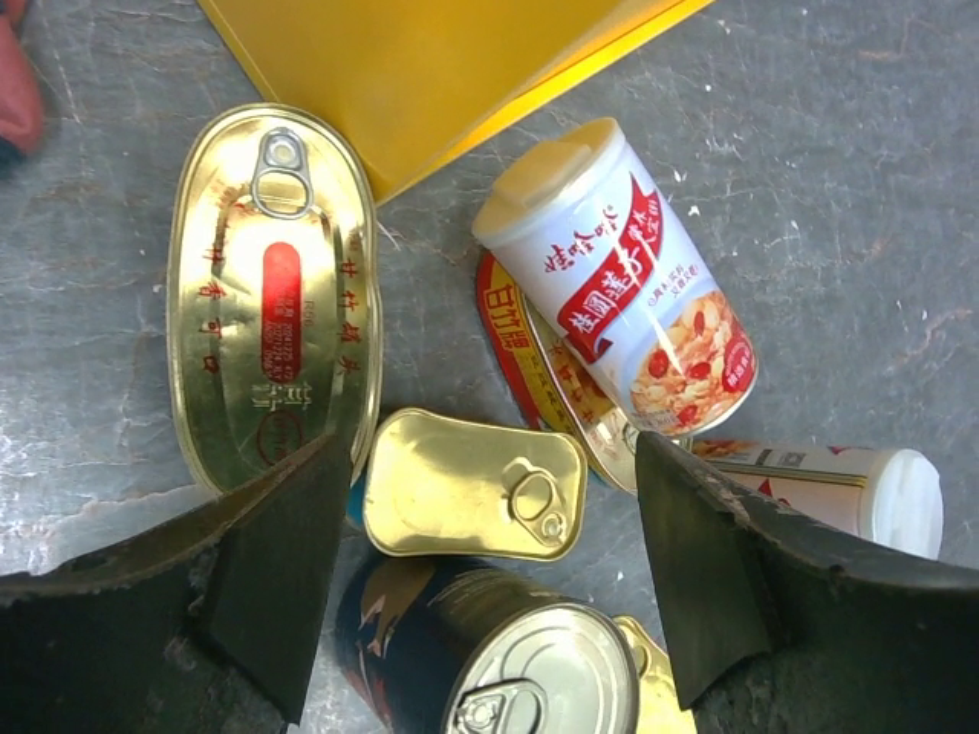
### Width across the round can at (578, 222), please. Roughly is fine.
Approx. 6 cm.

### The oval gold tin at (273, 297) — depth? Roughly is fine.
Approx. 21 cm.

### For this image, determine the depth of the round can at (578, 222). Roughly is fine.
Approx. 20 cm.

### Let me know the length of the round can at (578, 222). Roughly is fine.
Approx. 13 cm.

